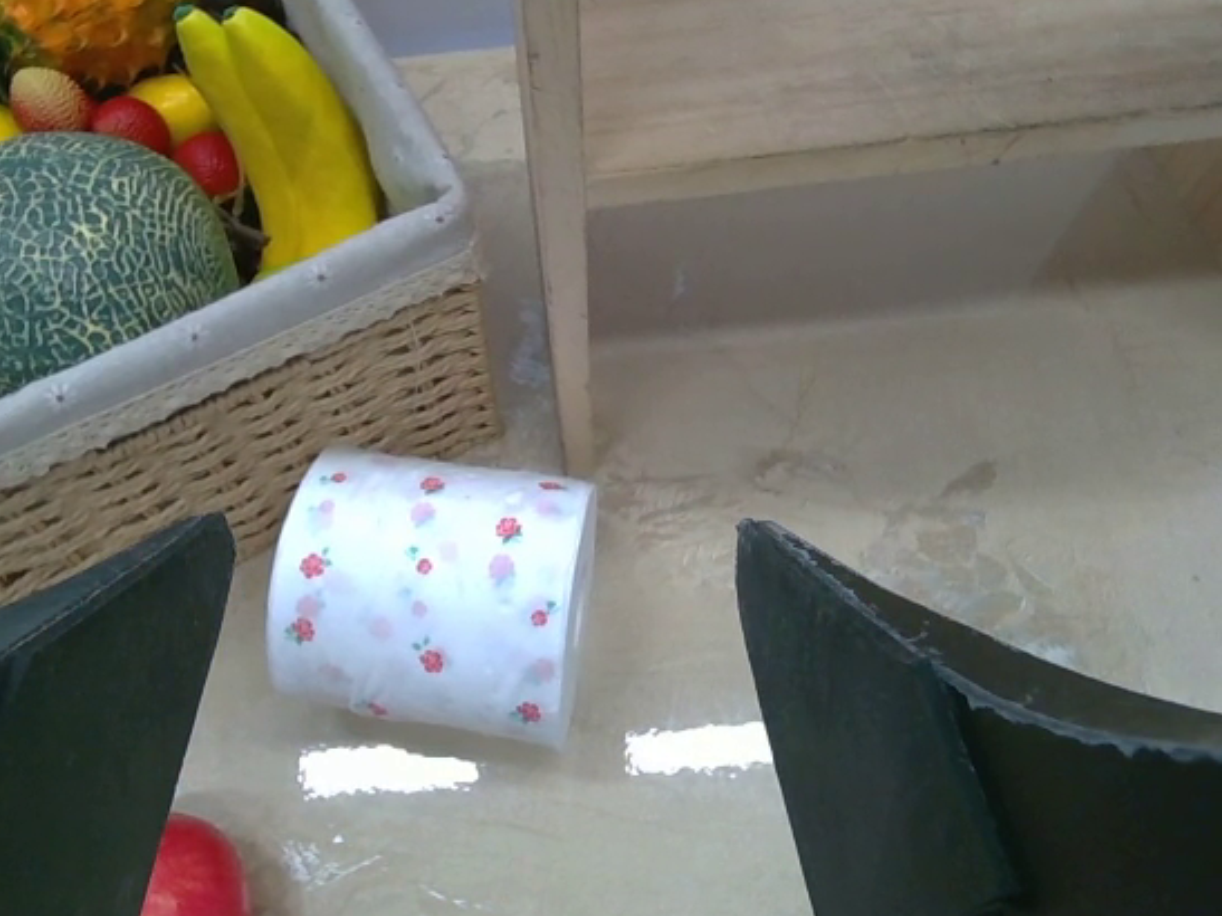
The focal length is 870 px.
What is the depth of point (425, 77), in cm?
62.5
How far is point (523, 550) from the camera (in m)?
0.323
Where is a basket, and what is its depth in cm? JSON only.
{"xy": [351, 347], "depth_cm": 35.7}
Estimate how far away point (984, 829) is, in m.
0.072
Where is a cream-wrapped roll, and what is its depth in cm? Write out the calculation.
Location: (427, 579)
Edge pixels: (411, 719), (446, 465)
Span in the image = sqrt((446 - 411)^2 + (719 - 465)^2) = 256 px
True span: about 10.0 cm
Depth = focal length * true span / span in the image = 870 * 10.0 / 256 = 34.0 cm
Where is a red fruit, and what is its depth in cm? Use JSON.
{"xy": [123, 117], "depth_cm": 43.8}
